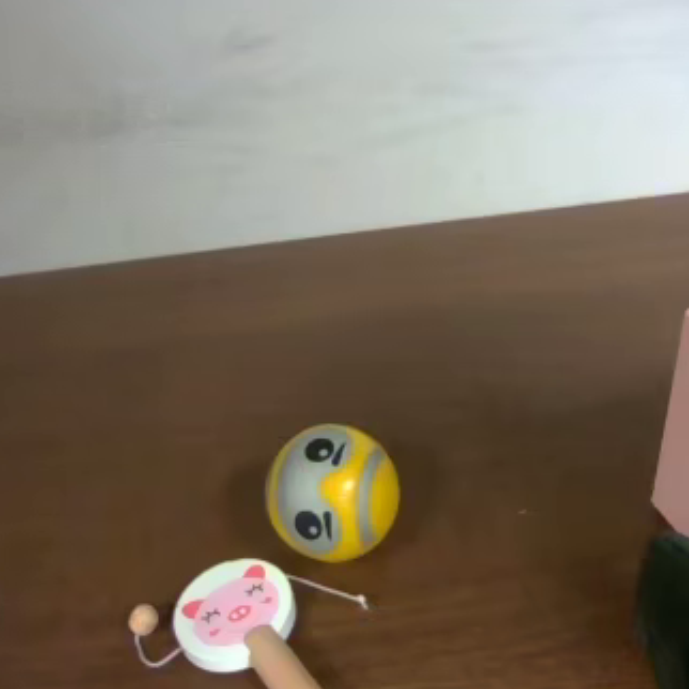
Keeping the gripper fixed, which way in the image must the pig-faced rattle drum be moved to line up with it: left or right? Return JSON.
Answer:
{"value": "right"}
Which sideways move, left or right, lines the gripper up with the wooden handle? Return JSON.
Answer:
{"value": "left"}
With a reach of 400 millimetres from the fingertips, would the gripper be unable to touch the yellow face ball without moving the arm? Return JSON.
Answer:
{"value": false}
